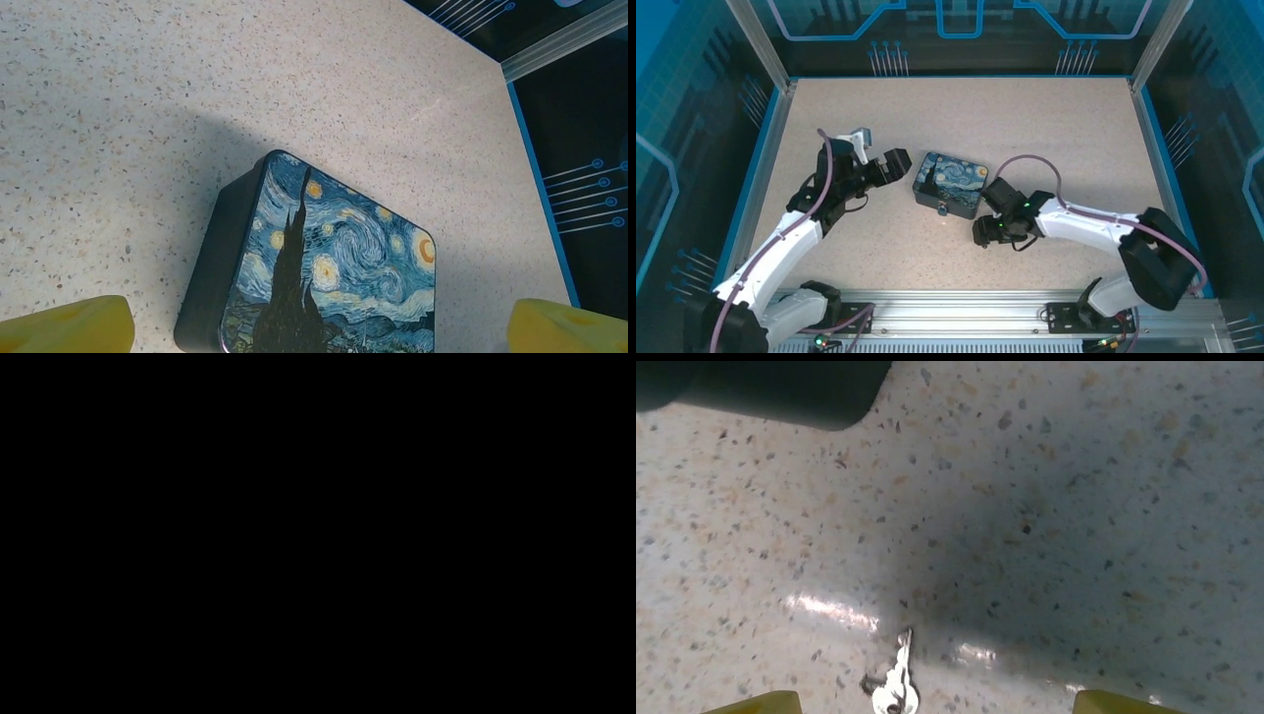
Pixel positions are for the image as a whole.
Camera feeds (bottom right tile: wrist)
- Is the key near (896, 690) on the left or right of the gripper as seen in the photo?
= left
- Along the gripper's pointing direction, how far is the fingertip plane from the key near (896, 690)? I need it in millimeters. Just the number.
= 27
